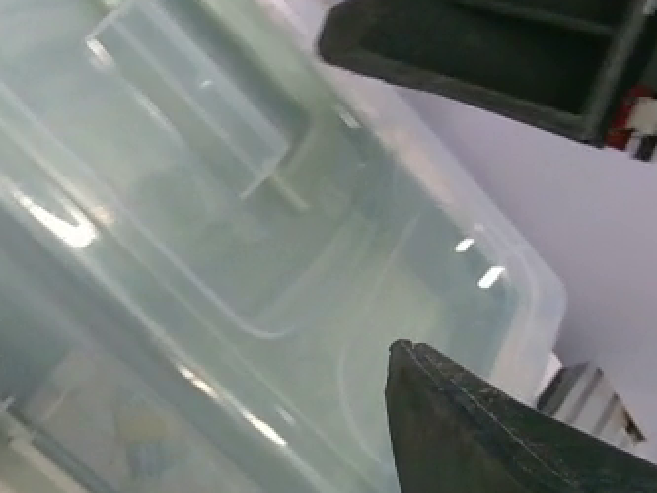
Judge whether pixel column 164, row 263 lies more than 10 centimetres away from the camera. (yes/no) yes
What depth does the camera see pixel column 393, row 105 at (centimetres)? 35.9 centimetres
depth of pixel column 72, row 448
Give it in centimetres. 29.4 centimetres
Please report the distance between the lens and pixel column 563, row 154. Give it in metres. 0.694 metres
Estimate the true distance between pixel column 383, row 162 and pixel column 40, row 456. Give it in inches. 7.4 inches
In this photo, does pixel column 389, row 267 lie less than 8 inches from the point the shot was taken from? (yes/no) no
